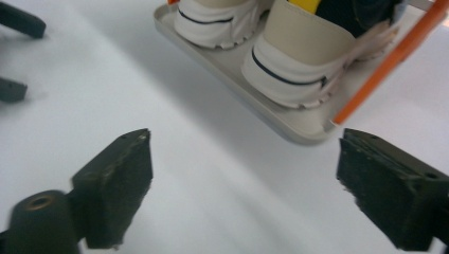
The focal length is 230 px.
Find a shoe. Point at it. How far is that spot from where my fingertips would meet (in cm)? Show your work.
Where the fingertips would meet: at (242, 144), depth ≈ 11.2 cm
Shoe: at (215, 23), depth ≈ 22.0 cm
Forward = object depth − fingertip depth = 22.0 − 11.2 = 10.8 cm
Right of the fingertips ≈ -1.7 cm
Down from the fingertips ≈ -10.8 cm
Total distance = √(forward² + right² + down²) = √(10.8² + (-1.7)² + (-10.8)²) = 15.4 cm
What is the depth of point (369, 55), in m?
0.223
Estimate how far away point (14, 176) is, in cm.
17.8
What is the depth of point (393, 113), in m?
0.201
